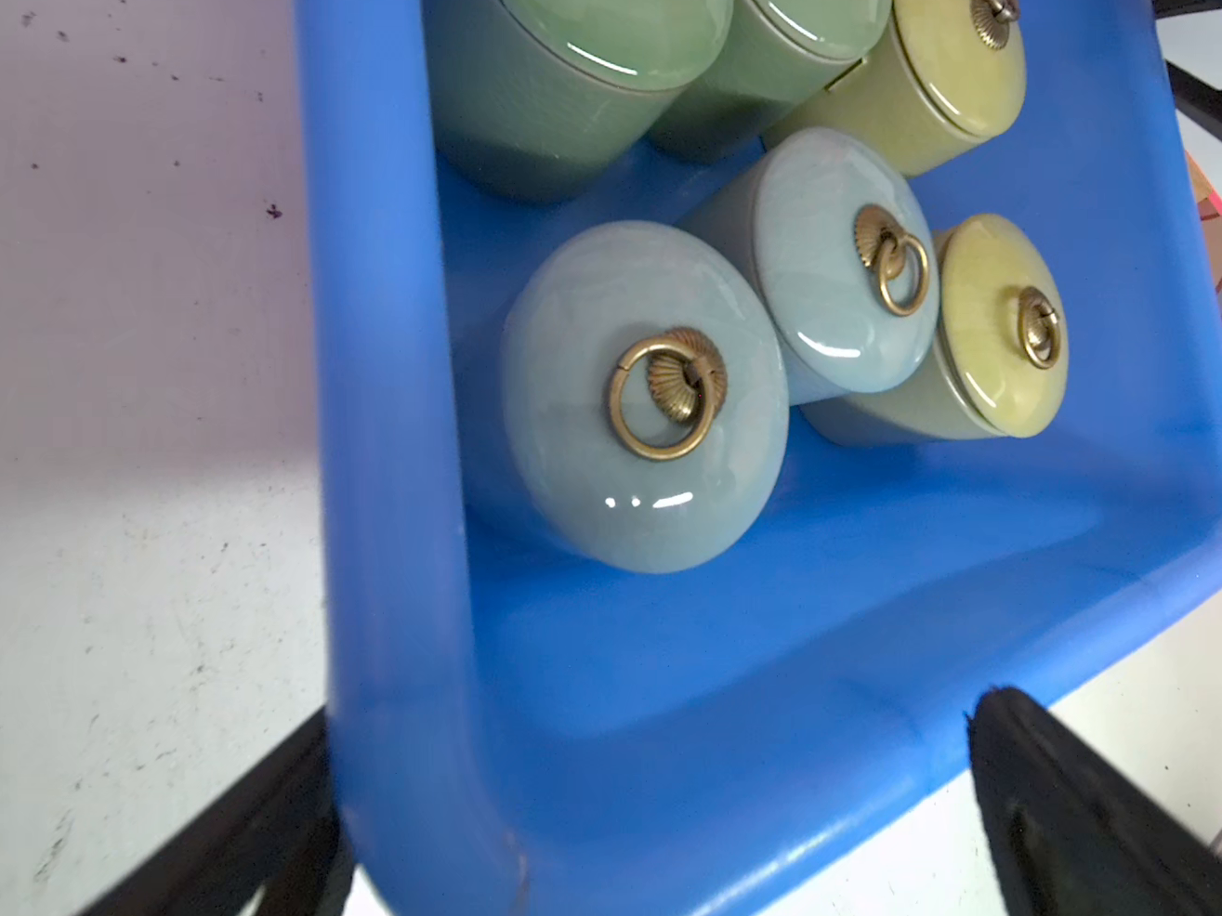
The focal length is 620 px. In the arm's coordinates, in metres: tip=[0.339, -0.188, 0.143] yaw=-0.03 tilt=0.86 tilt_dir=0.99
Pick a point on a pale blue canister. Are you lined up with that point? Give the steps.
Pale blue canister: pixel (644, 400)
Where the gripper would land if lowered straight down: (467, 622)
Error right in the image: about 0.010 m
Error up in the image: about 0.052 m
Image right, in the arm's axes = (cos(yaw), sin(yaw)) = (cos(-0.03), sin(-0.03)) = (1.000, -0.030)
Image up, in the arm's axes = (-sin(yaw), cos(yaw)) = (0.030, 1.000)
Move = error right * image right + error up * image up = 0.010 * (1.000, -0.030) + 0.052 * (0.030, 1.000) = (0.012, 0.052) m
Target = tip + move = (0.339, -0.188) + (0.012, 0.052) = (0.351, -0.136) m
Distance to move = sqrt(0.012^2 + 0.052^2) = 0.053 m
Lined up (within 0.02 m)? 0.053 >= 0.02, so no
